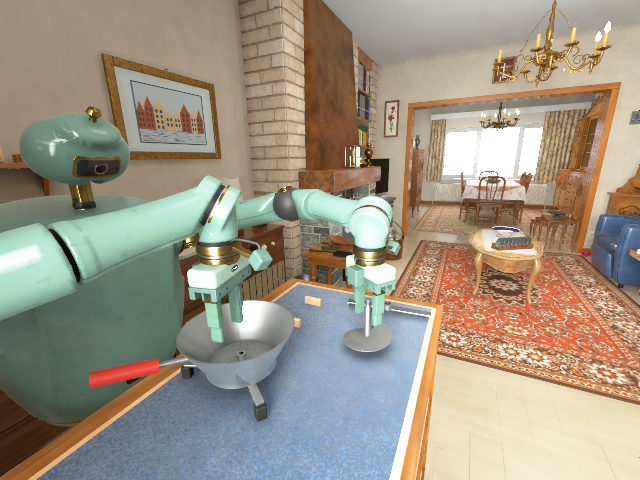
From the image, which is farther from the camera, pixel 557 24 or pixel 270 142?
pixel 557 24

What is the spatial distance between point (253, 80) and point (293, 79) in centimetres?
35.3

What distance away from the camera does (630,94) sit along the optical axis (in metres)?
3.512

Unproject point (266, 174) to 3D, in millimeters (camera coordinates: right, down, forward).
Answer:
(-504, -617, 2734)

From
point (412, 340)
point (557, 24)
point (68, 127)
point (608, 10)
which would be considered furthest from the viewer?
point (557, 24)

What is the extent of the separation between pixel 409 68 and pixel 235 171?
3499 millimetres

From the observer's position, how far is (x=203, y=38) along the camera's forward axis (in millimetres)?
2161

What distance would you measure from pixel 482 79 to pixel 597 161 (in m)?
1.844

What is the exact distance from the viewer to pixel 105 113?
1635mm

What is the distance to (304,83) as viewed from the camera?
2681 millimetres

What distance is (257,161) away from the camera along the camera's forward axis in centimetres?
273.1

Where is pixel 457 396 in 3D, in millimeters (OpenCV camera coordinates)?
(801, 912, 1690)

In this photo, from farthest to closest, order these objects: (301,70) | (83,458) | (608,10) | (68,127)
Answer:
(608,10)
(301,70)
(68,127)
(83,458)

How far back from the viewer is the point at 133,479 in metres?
0.386

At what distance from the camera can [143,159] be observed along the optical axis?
6.020 ft

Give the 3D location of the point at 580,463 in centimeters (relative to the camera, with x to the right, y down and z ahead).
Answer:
(117.6, 100.9, 130.9)

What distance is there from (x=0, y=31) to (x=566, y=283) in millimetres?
4655

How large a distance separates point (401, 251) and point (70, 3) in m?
3.709

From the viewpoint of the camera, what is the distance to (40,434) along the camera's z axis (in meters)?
1.109

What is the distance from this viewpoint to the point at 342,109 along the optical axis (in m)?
3.262

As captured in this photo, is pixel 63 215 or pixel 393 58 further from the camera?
pixel 393 58

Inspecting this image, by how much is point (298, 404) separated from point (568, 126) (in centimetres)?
902.5
